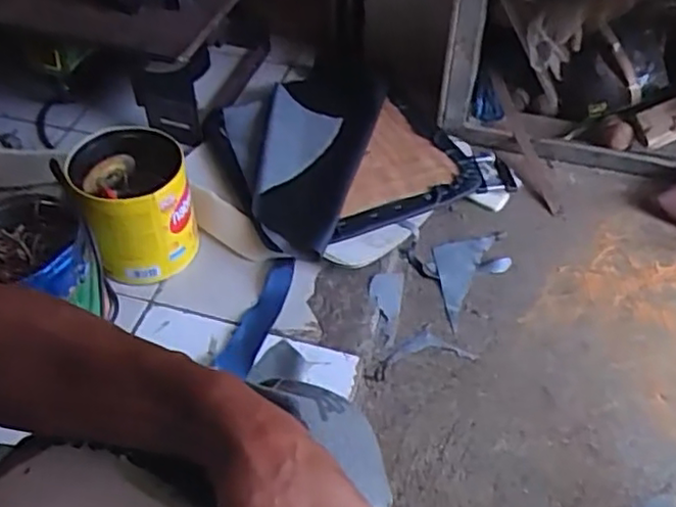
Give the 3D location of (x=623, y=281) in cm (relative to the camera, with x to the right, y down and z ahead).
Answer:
(40.7, 4.0, 97.2)

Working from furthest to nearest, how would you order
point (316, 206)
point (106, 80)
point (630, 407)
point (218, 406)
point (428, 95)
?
point (428, 95)
point (106, 80)
point (316, 206)
point (630, 407)
point (218, 406)

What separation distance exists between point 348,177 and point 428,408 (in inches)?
13.20

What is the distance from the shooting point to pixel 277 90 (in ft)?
3.53

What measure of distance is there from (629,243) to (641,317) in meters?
0.14

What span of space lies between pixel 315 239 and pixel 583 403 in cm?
38.9

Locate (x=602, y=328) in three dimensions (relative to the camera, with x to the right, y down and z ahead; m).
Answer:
(0.354, 0.100, 0.911)

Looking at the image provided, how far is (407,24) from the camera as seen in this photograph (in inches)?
45.52

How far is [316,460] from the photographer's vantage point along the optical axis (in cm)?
32.9

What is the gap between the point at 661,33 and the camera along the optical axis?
3.756ft

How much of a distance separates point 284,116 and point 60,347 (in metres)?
0.72

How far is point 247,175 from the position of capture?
3.328 feet

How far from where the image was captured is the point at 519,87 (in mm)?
1177

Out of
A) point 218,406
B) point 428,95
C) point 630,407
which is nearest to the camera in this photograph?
point 218,406

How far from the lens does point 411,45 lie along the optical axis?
118.4cm

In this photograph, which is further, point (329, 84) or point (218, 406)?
point (329, 84)

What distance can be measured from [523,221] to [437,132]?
0.643 feet

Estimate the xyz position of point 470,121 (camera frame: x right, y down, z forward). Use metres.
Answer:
(0.218, -0.218, 1.125)

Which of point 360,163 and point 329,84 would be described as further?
point 329,84

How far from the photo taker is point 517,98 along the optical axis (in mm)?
1186

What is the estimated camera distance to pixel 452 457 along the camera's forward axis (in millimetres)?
791

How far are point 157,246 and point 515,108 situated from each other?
26.26 inches

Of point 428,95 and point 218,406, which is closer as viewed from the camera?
point 218,406
